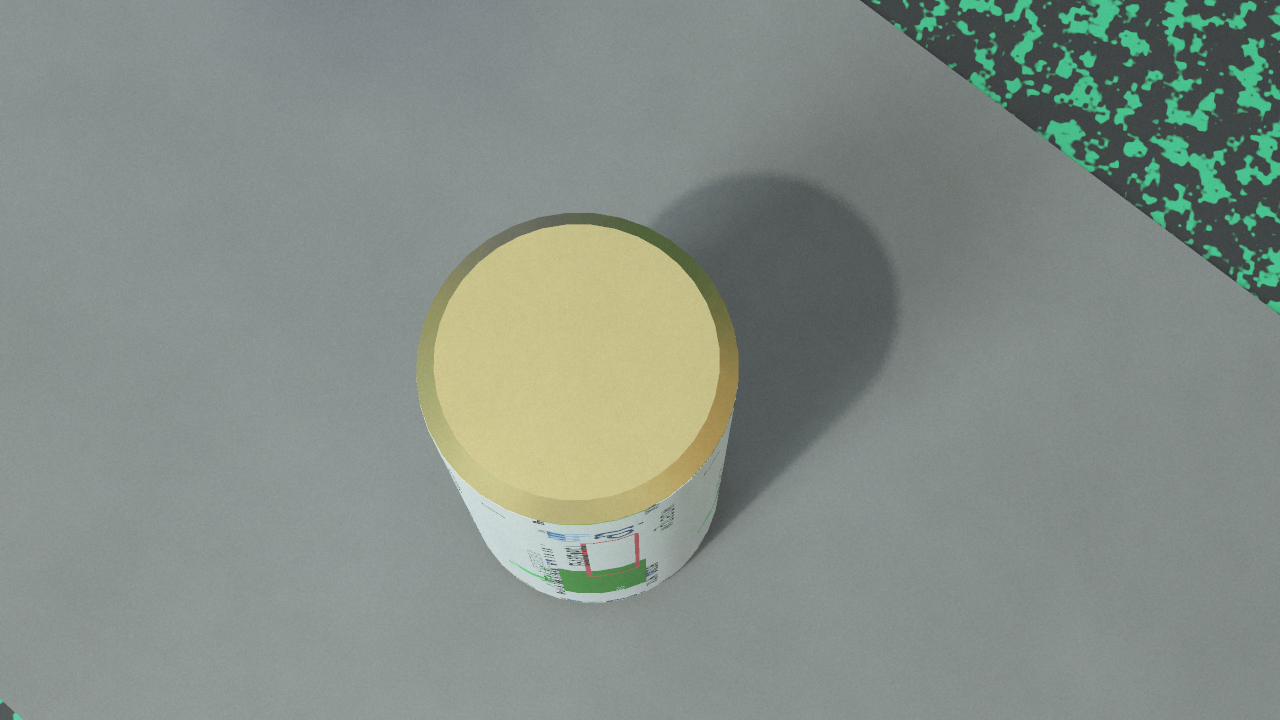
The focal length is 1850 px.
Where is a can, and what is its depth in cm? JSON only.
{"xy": [582, 401], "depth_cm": 37.3}
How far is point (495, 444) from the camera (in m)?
0.370
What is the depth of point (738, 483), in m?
0.492
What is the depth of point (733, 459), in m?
0.494
